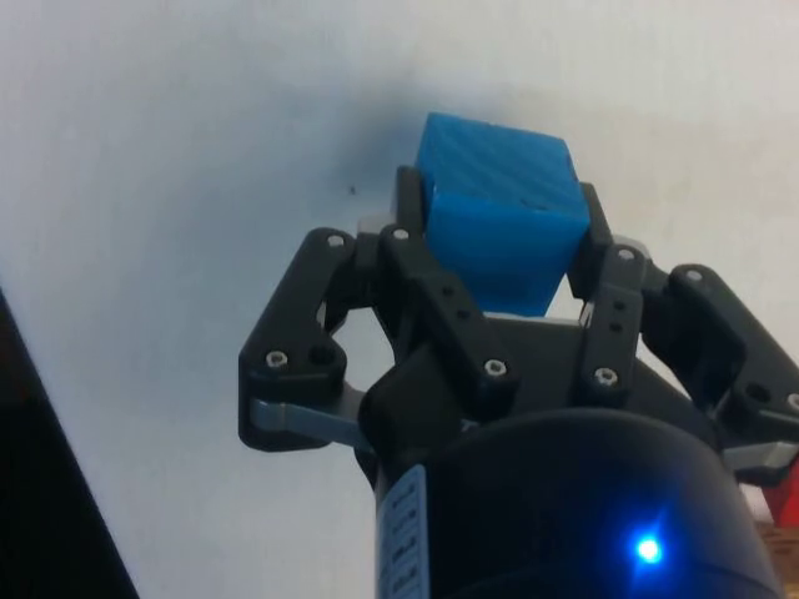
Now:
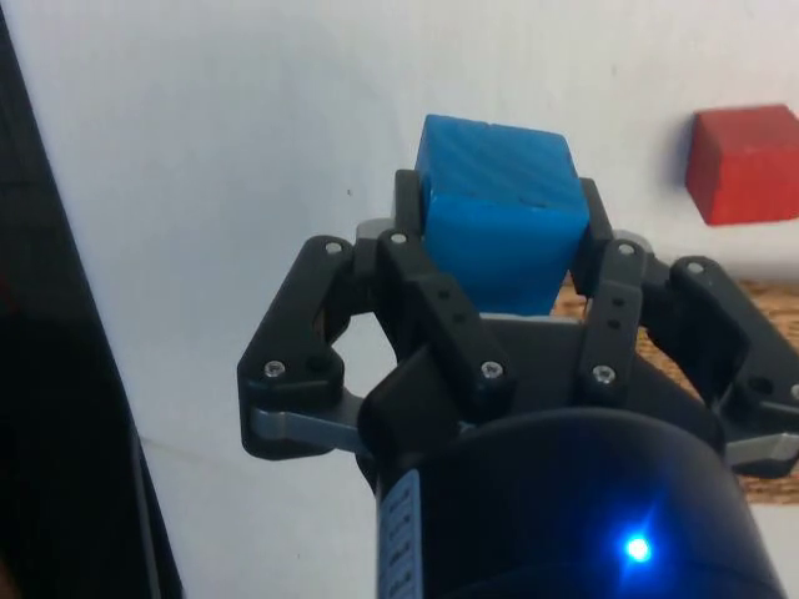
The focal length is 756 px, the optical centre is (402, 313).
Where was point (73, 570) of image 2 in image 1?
out of view
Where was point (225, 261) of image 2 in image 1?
[253, 521]
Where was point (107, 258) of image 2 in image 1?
[129, 521]
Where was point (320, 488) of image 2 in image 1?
out of view
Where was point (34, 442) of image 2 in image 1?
[48, 544]
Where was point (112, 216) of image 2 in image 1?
[134, 488]
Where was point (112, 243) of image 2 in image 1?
[134, 510]
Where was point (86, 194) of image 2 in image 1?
[107, 471]
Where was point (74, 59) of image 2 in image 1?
[93, 366]
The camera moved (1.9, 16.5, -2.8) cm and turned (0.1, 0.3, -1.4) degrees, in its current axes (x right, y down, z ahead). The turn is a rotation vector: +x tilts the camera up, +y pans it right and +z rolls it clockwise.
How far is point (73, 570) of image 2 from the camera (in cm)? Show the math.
In image 1: out of view, so can't triangulate
Estimated depth: about 114.8 cm
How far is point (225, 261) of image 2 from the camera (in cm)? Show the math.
In image 1: (253, 521)
Lens distortion: small
Without the rotation = (253, 521) rotated by (-0.1, -0.3, 1.4) degrees = (244, 519)
Disparity in y = 519 - 261 = 258 px
Pixels from centre = 519 - 313 = 206 px
Depth = (focal length * move down - pixels from centre * move ahead) / disparity = (756 * 16.5 - 206 * (-2.8)) / 258 = (12474 - (-576.8)) / 258 = 13050.8 / 258 = 50.6 cm
